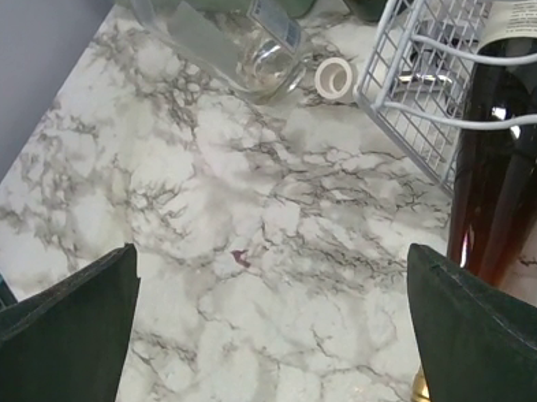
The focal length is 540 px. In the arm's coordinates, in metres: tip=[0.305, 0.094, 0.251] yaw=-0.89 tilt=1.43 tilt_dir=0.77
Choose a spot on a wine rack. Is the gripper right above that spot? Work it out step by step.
Wine rack: pixel (416, 74)
Where the gripper would land: (496, 387)
Gap right in the image ≈ -0.010 m
Gap up in the image ≈ 0.233 m
Image right, in the arm's axes = (cos(yaw), sin(yaw)) = (cos(-0.89), sin(-0.89)) = (0.629, -0.777)
Image up, in the arm's axes = (-sin(yaw), cos(yaw)) = (0.777, 0.629)
Move = gap right × image right + gap up × image up = -0.010 × (0.629, -0.777) + 0.233 × (0.777, 0.629) = (0.175, 0.154) m
Target = tip + move = (0.305, 0.094) + (0.175, 0.154) = (0.480, 0.248) m
Length of the move = √(0.175² + 0.154²) = 0.233 m
Lined up (within 0.02 m)? 0.233 ≥ 0.02, so no
